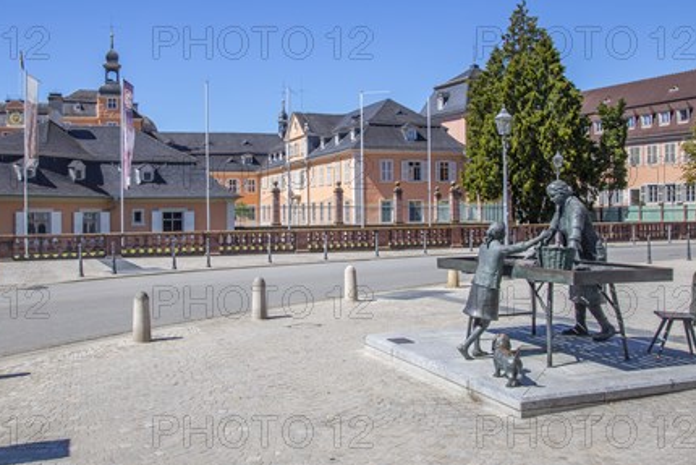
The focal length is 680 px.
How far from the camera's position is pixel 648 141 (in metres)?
64.5

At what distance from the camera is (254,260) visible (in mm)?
29200

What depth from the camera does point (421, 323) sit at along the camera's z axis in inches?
475

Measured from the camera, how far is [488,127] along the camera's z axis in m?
40.4

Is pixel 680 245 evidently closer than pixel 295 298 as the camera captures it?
No

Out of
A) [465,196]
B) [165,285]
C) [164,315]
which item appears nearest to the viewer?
[164,315]

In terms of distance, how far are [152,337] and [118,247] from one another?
67.4 feet

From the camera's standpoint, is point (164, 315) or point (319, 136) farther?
point (319, 136)

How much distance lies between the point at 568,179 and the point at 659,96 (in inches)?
1313

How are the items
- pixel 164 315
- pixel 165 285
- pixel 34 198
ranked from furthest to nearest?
pixel 34 198 → pixel 165 285 → pixel 164 315

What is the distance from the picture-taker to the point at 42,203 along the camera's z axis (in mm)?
40687

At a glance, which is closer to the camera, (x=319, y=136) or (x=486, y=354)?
(x=486, y=354)

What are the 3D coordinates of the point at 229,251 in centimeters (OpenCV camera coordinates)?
(-555, 90, 3144)

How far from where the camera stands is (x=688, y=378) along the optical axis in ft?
25.7

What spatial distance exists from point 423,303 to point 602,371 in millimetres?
6837

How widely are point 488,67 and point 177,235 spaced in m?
24.4

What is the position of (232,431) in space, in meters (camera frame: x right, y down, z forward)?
(-1.08, 1.85, 6.33)

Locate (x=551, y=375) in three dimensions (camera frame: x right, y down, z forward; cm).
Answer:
(226, 158, 776)

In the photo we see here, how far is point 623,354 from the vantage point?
8860 millimetres

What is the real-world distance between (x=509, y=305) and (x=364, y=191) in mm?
42614

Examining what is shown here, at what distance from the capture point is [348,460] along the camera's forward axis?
5.64 m

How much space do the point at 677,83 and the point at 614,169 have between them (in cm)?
2082

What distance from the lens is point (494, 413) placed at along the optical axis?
687cm
